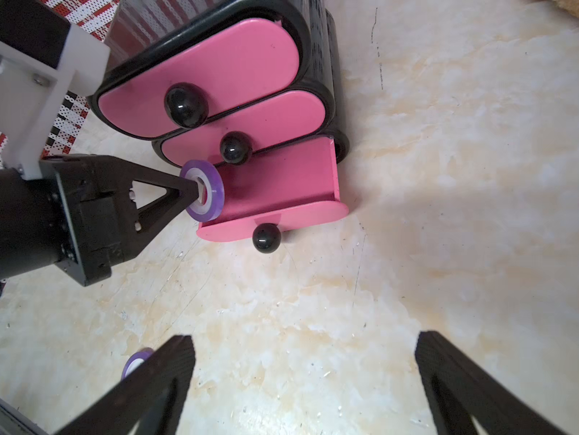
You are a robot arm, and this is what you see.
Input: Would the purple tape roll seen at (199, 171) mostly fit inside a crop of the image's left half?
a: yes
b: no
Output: a
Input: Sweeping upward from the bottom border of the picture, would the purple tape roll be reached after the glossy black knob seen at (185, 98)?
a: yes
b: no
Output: b
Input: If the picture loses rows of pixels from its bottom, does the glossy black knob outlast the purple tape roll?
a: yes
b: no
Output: a
